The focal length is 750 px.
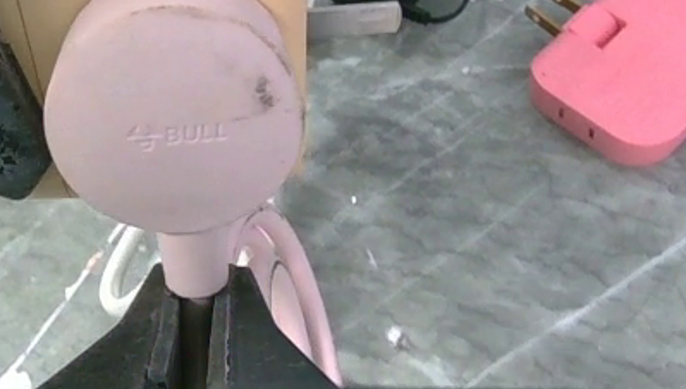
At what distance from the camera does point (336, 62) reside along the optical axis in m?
0.314

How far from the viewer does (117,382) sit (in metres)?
0.083

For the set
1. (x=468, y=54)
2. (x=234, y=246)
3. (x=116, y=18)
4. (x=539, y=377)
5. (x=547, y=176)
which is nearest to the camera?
(x=116, y=18)

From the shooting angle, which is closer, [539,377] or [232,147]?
[232,147]

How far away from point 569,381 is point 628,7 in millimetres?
136

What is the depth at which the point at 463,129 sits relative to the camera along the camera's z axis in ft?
0.957

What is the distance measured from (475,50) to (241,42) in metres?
0.223

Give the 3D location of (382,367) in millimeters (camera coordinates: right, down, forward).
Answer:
(12, 59, 257)

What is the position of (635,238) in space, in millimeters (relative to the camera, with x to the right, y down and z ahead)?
(96, 15, 265)

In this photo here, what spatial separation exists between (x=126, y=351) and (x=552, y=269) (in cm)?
19.6

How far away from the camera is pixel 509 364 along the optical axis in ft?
0.829

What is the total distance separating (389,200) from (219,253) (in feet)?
0.560

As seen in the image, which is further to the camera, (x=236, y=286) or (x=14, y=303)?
(x=14, y=303)

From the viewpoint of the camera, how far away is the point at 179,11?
0.092 metres

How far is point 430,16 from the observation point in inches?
11.74

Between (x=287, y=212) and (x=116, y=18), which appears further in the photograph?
(x=287, y=212)

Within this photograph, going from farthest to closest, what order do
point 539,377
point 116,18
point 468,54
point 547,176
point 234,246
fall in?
1. point 468,54
2. point 547,176
3. point 539,377
4. point 234,246
5. point 116,18

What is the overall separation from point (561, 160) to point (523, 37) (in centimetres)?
5.6

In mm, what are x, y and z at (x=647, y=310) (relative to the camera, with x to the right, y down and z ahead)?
(96, 37, 254)

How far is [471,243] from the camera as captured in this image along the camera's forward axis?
0.272 meters

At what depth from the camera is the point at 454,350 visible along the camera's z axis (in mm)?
257

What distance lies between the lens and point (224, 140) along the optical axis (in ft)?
0.330

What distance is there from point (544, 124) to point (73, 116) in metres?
0.223
